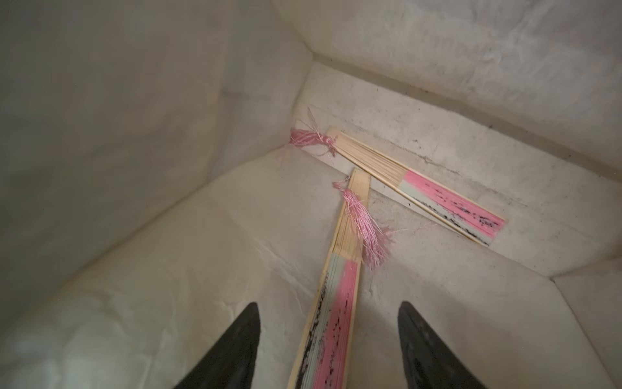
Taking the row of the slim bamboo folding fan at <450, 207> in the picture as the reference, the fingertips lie below it.
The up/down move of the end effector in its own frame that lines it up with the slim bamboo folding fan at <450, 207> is 3 centimetres down.
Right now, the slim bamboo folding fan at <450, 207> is 20 centimetres from the gripper tips.
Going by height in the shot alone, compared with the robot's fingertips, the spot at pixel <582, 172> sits higher.
